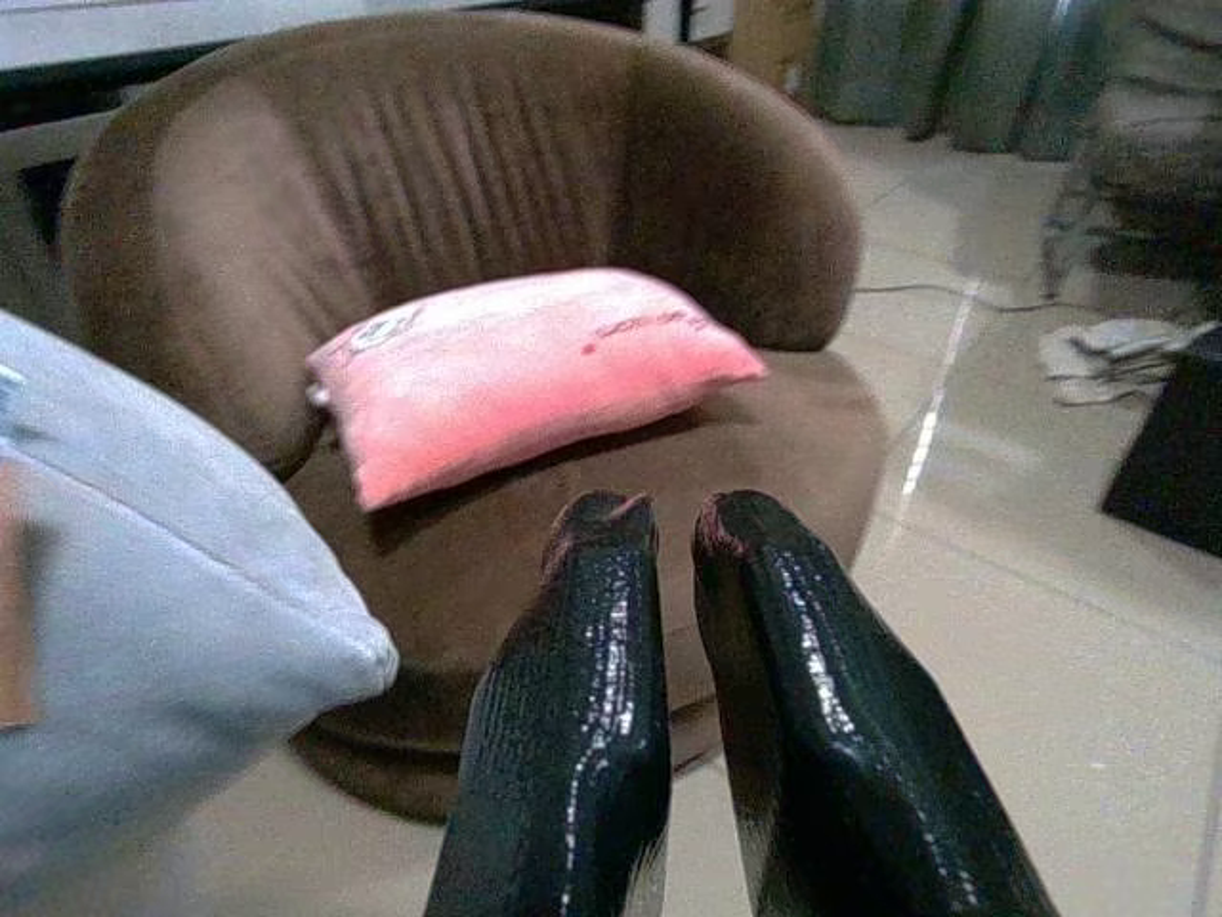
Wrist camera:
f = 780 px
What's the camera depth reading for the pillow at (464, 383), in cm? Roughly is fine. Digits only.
68
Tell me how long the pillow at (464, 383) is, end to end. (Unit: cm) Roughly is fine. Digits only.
36
